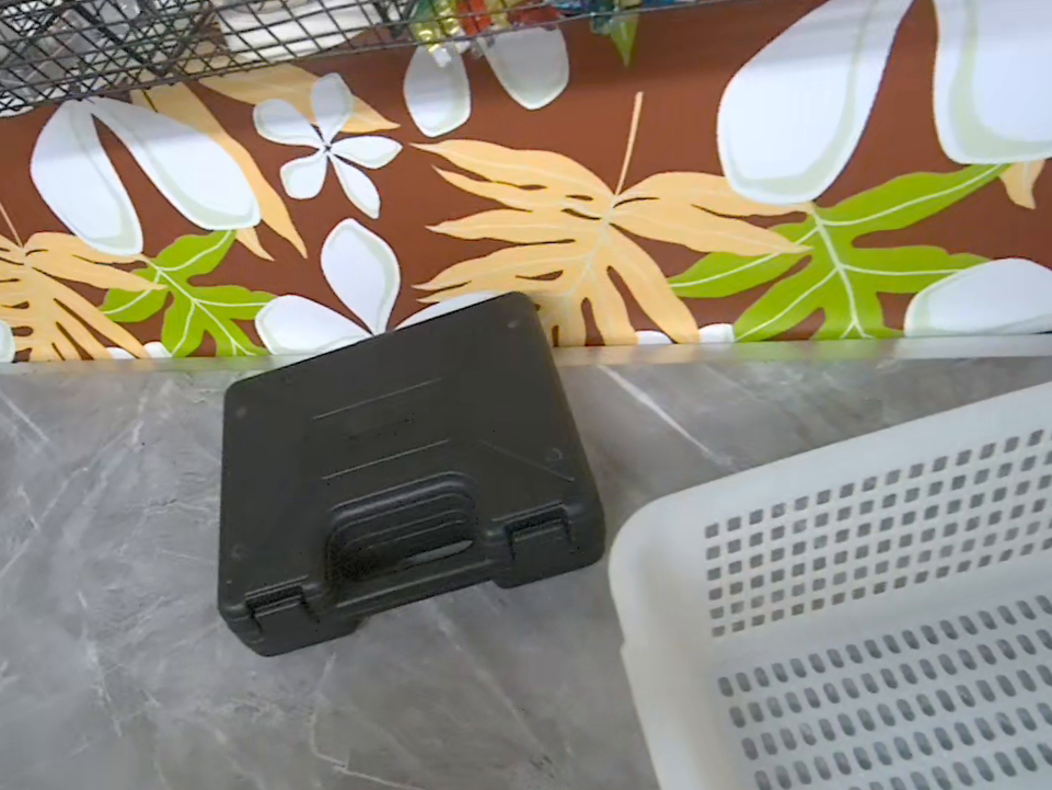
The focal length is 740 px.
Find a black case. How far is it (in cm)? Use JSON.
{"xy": [407, 481], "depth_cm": 44.1}
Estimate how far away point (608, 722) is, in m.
0.40
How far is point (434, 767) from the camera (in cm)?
41.2
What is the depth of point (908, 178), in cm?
43.1
